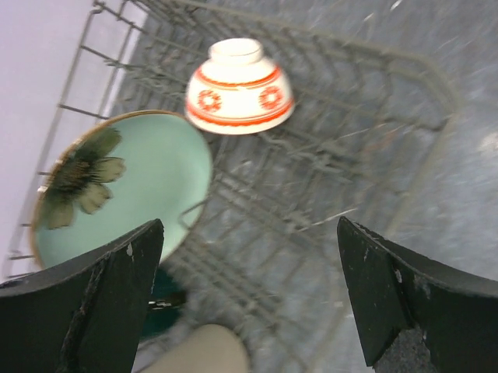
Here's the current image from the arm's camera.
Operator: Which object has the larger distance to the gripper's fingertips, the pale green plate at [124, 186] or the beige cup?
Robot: beige cup
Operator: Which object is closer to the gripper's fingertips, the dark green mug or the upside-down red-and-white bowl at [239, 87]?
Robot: upside-down red-and-white bowl
